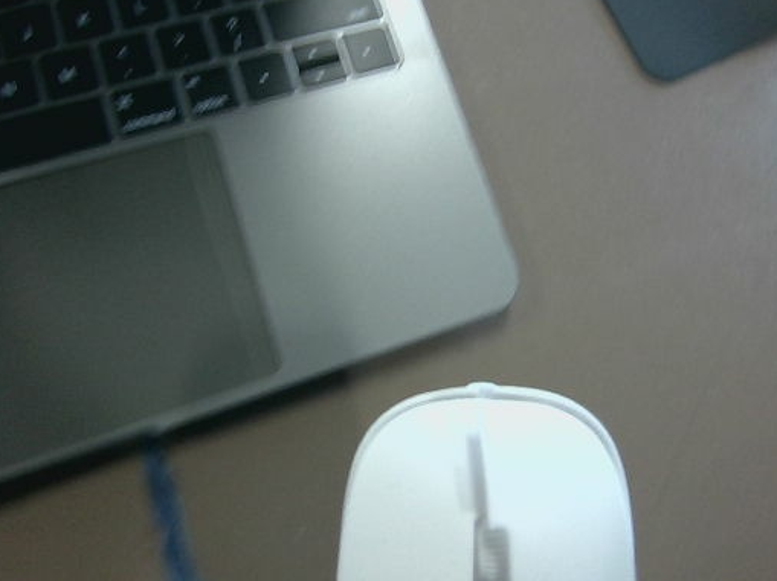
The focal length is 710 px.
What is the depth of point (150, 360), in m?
0.23
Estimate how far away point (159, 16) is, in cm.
25.3
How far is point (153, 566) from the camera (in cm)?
21.9
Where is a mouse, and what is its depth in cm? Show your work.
Location: (487, 507)
Edges: (345, 500), (629, 500)
Apparent span = 629 − 345 = 284 px
Real span ≈ 5.7 cm
Depth = focal length × real span / apparent span = 710 × 5.7 / 284 = 14.2 cm
